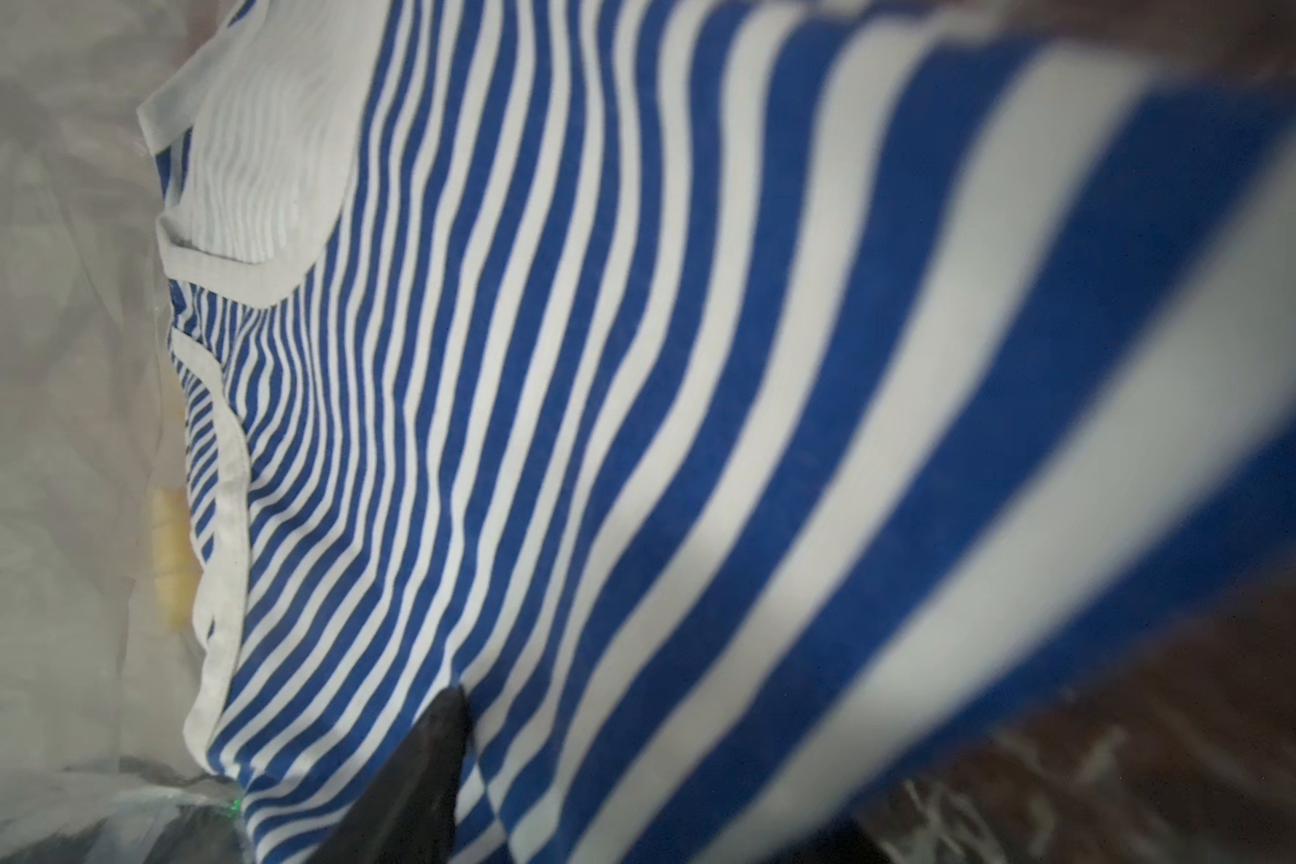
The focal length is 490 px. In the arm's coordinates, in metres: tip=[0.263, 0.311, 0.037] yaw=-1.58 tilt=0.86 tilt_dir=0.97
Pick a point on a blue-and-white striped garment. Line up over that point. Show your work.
Blue-and-white striped garment: pixel (716, 273)
Spot straight below the gripper: (593, 710)
Error right in the image ≈ 0.036 m
Error up in the image ≈ 0.067 m
Image right, in the arm's axes = (cos(yaw), sin(yaw)) = (cos(-1.58), sin(-1.58)) = (-0.009, -1.000)
Image up, in the arm's axes = (-sin(yaw), cos(yaw)) = (1.000, -0.009)
Move = error right × image right + error up × image up = 0.036 × (-0.009, -1.000) + 0.067 × (1.000, -0.009) = (0.067, -0.037) m
Goal = tip + move = (0.263, 0.311) + (0.067, -0.037) = (0.330, 0.274) m
Distance to move = √(0.067² + (-0.037)²) = 0.077 m
Lined up to begin with (within 0.02 m)? 0.077 ≥ 0.02, so no
